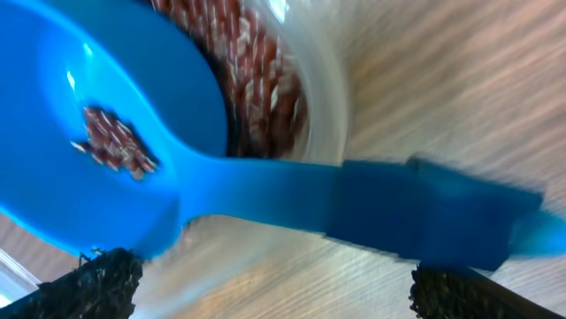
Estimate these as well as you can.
Distance from the fingertips to the blue scoop: 8cm.
